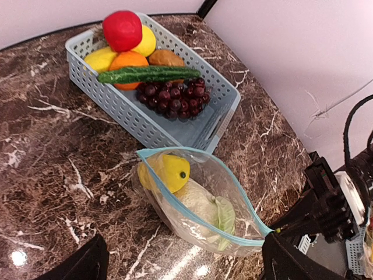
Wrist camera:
| Image-frame vertical shift to point the fingers at the long green cucumber near (148,74) | up |
| the long green cucumber near (148,74) horizontal side vs hand | left |
| left or right from the jaws to the light-blue lattice basket near (125,111) | left |
| claw tip to the yellow banana near (172,172) distance | 12.4cm |
